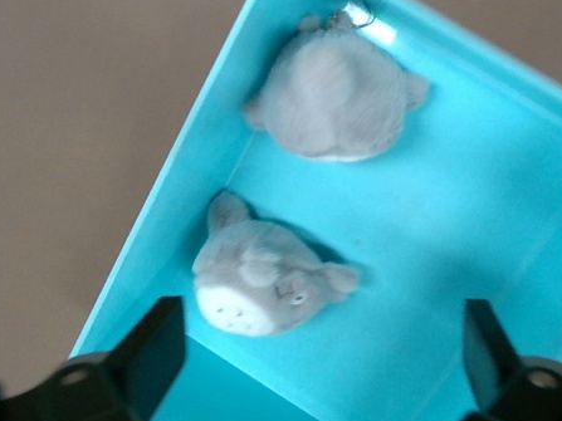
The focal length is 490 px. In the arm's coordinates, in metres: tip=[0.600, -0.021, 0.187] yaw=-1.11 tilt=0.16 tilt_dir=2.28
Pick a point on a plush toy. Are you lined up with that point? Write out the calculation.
Plush toy: pixel (263, 283)
Spot straight below the gripper: (381, 194)
Error right in the picture: about -0.067 m
Error up in the picture: about -0.041 m
Picture right, in the arm's axes = (cos(yaw), sin(yaw)) = (cos(-1.11), sin(-1.11)) = (0.445, -0.896)
Picture up, in the arm's axes = (-sin(yaw), cos(yaw)) = (0.896, 0.445)
Move = error right * picture right + error up * picture up = -0.067 * (0.445, -0.896) + (-0.041) * (0.896, 0.445) = (-0.067, 0.042) m
New position = tip + move = (0.600, -0.021) + (-0.067, 0.042) = (0.533, 0.021) m
Length of the move = sqrt((-0.067)^2 + 0.042^2) = 0.079 m
Lined up (within 0.02 m)? 0.079 >= 0.02, so no
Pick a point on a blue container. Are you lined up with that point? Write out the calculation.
Blue container: pixel (517, 197)
Spot straight below the gripper: (381, 194)
Error right in the picture: about 0.096 m
Error up in the picture: about -0.001 m
Picture right, in the arm's axes = (cos(yaw), sin(yaw)) = (cos(-1.11), sin(-1.11)) = (0.445, -0.896)
Picture up, in the arm's axes = (-sin(yaw), cos(yaw)) = (0.896, 0.445)
Move = error right * picture right + error up * picture up = 0.096 * (0.445, -0.896) + (-0.001) * (0.896, 0.445) = (0.042, -0.086) m
New position = tip + move = (0.600, -0.021) + (0.042, -0.086) = (0.642, -0.107) m
Length of the move = sqrt(0.042^2 + (-0.086)^2) = 0.096 m
Lined up (within 0.02 m)? 0.096 >= 0.02, so no
